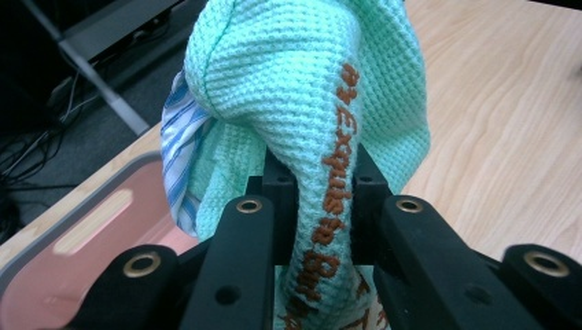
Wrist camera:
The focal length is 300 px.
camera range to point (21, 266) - 260 mm.
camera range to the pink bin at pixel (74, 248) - 286 mm.
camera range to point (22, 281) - 261 mm.
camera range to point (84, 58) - 1264 mm.
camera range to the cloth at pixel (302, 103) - 81 mm.
